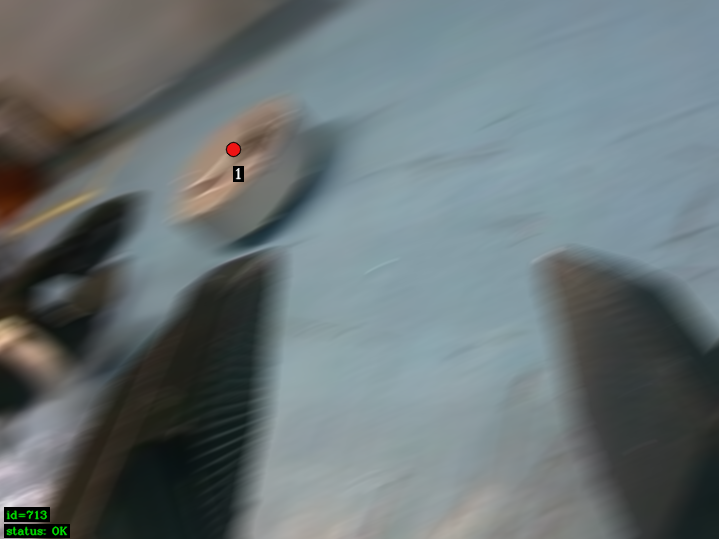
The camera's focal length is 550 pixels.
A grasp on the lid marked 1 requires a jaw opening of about 3 inches.
